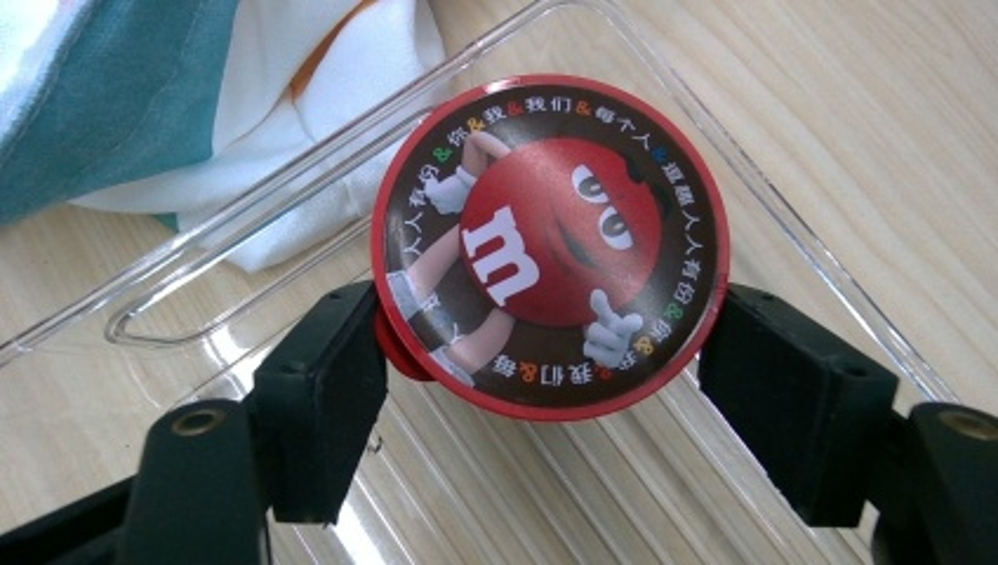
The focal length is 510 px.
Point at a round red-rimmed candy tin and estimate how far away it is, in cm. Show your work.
Position in the image: (551, 224)
Opposite edges: (373, 248), (728, 248)
Apparent size = 728 - 373 = 355 px
Real size ~ 5.5 cm
Depth = focal length * real size / apparent size = 510 * 5.5 / 355 = 7.9 cm
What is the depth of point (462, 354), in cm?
7.7
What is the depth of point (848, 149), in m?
0.18
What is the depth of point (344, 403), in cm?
7.4
